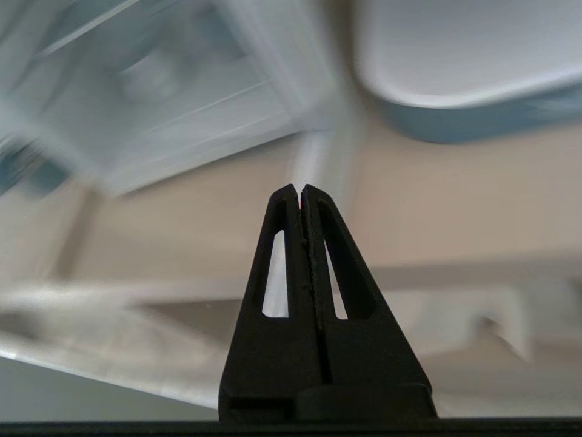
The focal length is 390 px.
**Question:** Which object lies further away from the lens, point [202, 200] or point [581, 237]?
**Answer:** point [202, 200]

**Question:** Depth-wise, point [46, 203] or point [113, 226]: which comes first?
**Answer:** point [113, 226]

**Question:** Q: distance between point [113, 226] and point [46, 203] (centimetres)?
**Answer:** 24.6

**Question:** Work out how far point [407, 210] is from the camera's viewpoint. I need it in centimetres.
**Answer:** 39.5

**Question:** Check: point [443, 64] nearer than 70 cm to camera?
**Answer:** Yes.

